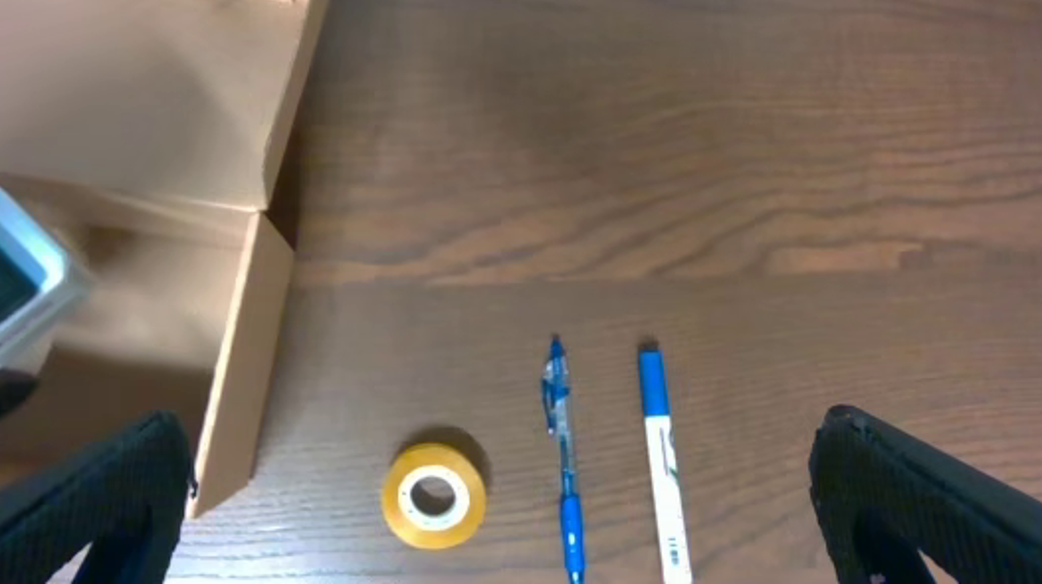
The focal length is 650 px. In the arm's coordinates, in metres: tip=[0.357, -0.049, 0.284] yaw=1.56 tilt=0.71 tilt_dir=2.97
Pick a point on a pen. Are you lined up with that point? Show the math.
Pen: pixel (555, 385)
Spot straight below the gripper: (430, 415)
Error right in the picture ≈ 0.074 m
Error up in the picture ≈ 0.018 m
Picture right, in the arm's axes = (cos(yaw), sin(yaw)) = (cos(1.56), sin(1.56)) = (0.011, 1.000)
Picture up, in the arm's axes = (-sin(yaw), cos(yaw)) = (-1.000, 0.011)
Move = error right * picture right + error up * picture up = 0.074 * (0.011, 1.000) + 0.018 * (-1.000, 0.011) = (-0.017, 0.074) m
Target = tip + move = (0.357, -0.049) + (-0.017, 0.074) = (0.340, 0.025) m
Distance to move = sqrt((-0.017)^2 + 0.074^2) = 0.076 m
Lined up (within 0.02 m)? 0.076 >= 0.02, so no
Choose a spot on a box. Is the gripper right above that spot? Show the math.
Box: pixel (94, 26)
Spot straight below the gripper: (430, 415)
Error right in the picture ≈ -0.180 m
Error up in the picture ≈ 0.191 m
Picture right, in the arm's axes = (cos(yaw), sin(yaw)) = (cos(1.56), sin(1.56)) = (0.011, 1.000)
Picture up, in the arm's axes = (-sin(yaw), cos(yaw)) = (-1.000, 0.011)
Move = error right * picture right + error up * picture up = -0.180 * (0.011, 1.000) + 0.191 * (-1.000, 0.011) = (-0.193, -0.178) m
Target = tip + move = (0.357, -0.049) + (-0.193, -0.178) = (0.164, -0.227) m
Distance to move = sqrt((-0.193)^2 + (-0.178)^2) = 0.263 m
Lined up (within 0.02 m)? 0.263 >= 0.02, so no
